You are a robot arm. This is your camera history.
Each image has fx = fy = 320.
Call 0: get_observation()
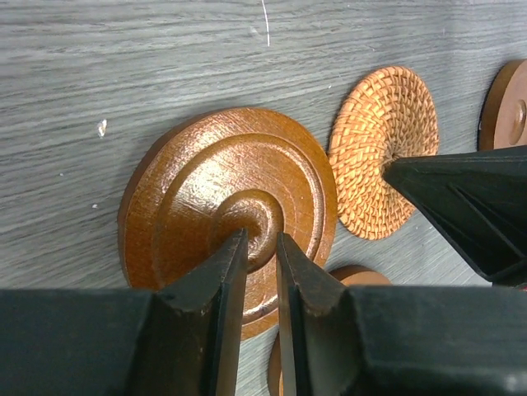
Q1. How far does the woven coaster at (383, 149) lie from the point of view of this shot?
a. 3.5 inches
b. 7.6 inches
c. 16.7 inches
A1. b.

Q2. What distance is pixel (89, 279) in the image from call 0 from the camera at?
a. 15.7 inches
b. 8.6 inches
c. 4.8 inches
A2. c.

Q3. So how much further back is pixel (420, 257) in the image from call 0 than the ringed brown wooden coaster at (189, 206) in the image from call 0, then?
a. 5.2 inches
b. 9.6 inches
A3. a.

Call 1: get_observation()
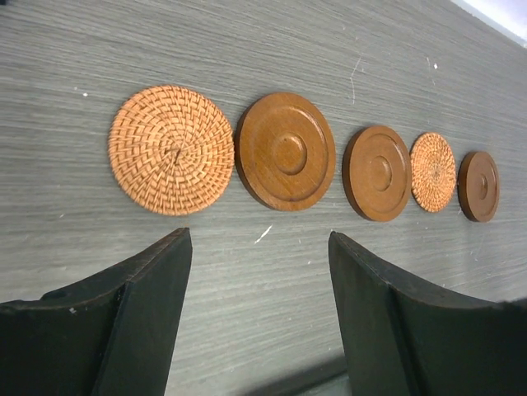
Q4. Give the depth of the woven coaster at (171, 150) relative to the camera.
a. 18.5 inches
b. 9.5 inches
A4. b.

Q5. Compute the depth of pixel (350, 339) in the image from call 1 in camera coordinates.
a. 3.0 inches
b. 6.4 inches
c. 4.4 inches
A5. c.

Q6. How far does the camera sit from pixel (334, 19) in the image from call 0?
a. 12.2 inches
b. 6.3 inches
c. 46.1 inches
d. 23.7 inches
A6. b.

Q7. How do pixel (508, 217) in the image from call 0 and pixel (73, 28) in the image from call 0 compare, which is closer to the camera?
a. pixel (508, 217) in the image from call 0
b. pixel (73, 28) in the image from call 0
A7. b.

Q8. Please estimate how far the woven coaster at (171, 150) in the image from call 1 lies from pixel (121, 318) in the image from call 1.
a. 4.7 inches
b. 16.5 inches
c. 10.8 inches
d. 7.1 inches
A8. d.

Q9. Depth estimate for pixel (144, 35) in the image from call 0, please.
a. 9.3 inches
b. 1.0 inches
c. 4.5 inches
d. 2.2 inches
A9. c.

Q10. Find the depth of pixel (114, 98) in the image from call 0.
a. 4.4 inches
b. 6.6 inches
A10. a.

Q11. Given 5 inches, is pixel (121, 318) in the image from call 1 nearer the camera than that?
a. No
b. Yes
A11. b.

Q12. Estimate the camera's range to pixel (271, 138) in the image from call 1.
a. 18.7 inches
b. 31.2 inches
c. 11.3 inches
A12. c.

